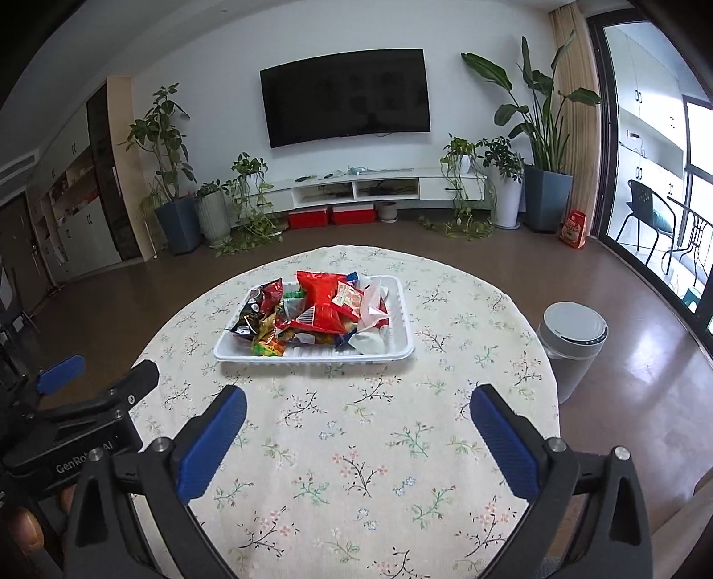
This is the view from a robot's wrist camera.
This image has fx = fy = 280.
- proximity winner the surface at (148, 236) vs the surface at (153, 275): the surface at (153, 275)
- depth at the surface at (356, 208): 214 centimetres
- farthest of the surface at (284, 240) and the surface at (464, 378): the surface at (284, 240)
